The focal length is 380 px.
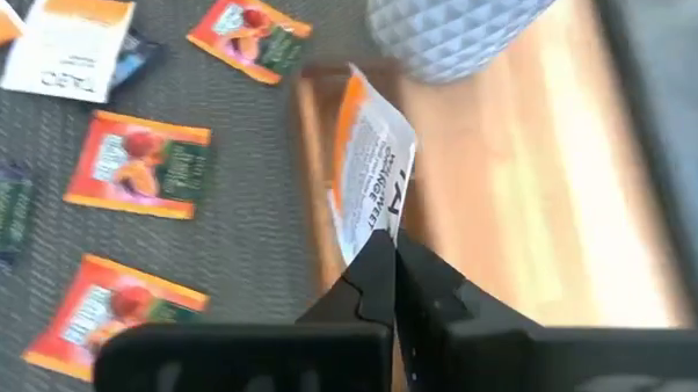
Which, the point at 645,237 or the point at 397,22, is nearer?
the point at 397,22

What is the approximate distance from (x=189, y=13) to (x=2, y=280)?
0.732 feet

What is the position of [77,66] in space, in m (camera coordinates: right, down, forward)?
(-0.186, -0.088, 0.254)

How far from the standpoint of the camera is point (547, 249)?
33.9cm

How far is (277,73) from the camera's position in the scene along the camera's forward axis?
0.303 meters

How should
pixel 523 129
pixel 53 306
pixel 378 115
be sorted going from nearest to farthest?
pixel 378 115, pixel 53 306, pixel 523 129

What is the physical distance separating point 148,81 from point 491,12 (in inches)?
9.80

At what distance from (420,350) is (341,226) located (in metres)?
0.065

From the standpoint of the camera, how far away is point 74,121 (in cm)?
25.3

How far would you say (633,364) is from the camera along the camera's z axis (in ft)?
0.116

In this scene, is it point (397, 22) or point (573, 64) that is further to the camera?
point (573, 64)

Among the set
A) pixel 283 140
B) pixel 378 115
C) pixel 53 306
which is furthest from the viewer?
pixel 283 140

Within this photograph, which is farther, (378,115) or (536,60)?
(536,60)

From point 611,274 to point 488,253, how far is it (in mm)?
136

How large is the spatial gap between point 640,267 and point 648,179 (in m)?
0.099

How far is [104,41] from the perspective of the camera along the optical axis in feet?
0.863

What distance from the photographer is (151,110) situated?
269mm

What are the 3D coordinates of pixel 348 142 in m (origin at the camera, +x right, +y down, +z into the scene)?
(0.000, -0.020, 0.137)

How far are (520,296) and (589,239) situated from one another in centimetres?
10.2

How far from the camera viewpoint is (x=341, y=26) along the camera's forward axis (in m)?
0.335

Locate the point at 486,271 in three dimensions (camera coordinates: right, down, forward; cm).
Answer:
(11.5, 6.4, 31.5)

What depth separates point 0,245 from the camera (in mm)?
222

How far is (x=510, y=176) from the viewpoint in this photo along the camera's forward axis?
1.143 ft
